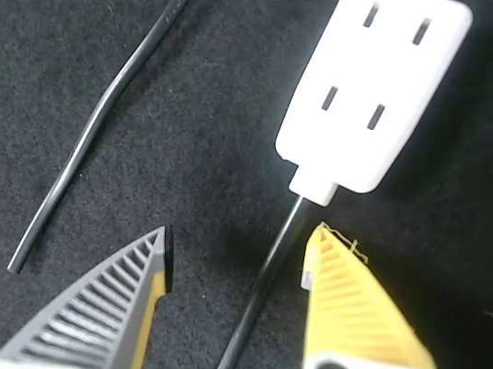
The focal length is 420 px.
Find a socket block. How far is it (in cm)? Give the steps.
Pixel: (374, 81)
Edge pixels: (307, 62), (419, 118)
Size in the image = √((419 − 307)² + (118 − 62)²) = 125 px
Physical size ≈ 3.0 cm
Distance = focal length × physical size ÷ size in the image = 420 × 3.0 ÷ 125 = 10.1 cm
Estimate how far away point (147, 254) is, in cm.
11.1
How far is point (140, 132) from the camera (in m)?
0.144
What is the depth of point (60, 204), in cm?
15.5
